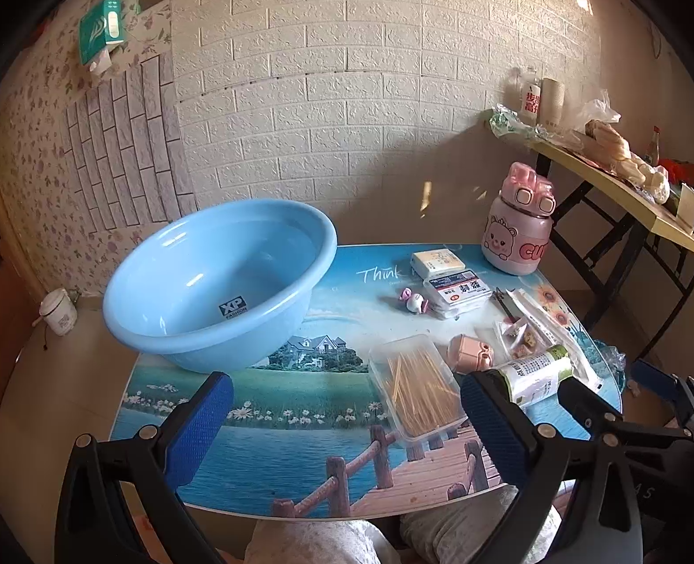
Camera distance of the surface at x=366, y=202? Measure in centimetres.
Approximately 81.0 cm.

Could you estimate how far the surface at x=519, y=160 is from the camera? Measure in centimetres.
It's about 68.6 cm away.

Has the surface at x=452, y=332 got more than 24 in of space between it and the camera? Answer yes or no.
no

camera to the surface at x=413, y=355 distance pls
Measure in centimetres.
About 26.5 cm.

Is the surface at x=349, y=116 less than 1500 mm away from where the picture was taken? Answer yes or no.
yes

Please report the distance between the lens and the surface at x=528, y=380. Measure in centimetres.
18.6 cm, roughly.

